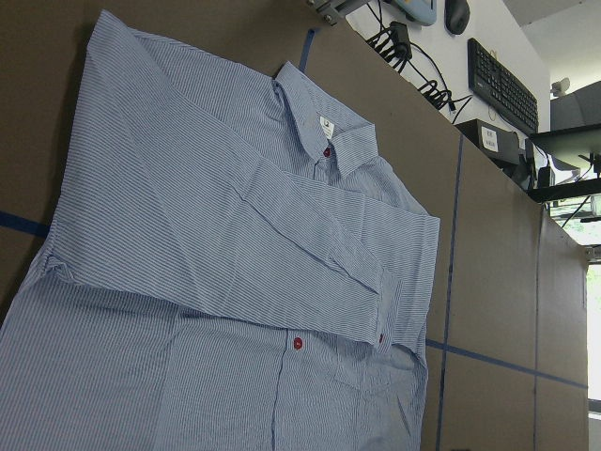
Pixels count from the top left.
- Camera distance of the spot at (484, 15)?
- 124.0 cm or so.
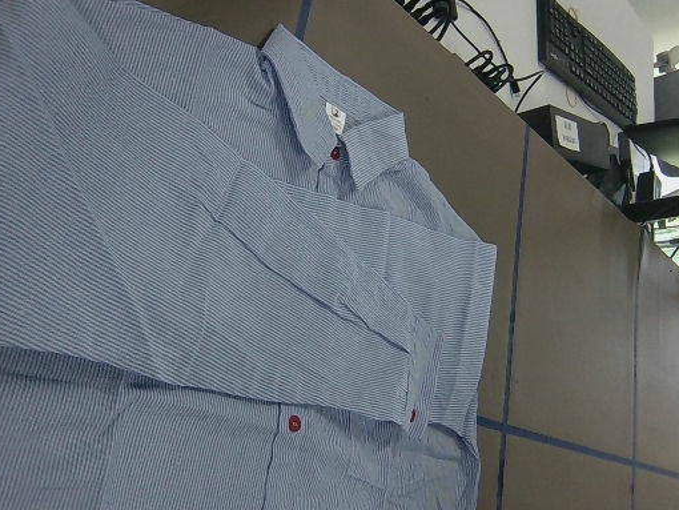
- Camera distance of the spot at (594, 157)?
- 111.3 cm or so.
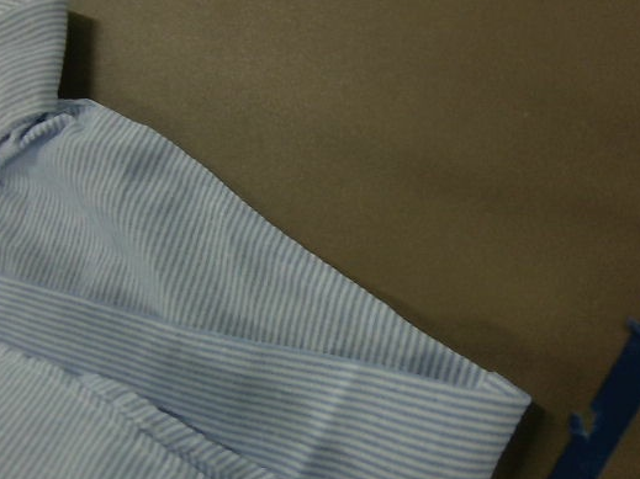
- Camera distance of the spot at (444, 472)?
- 14.6 cm or so.
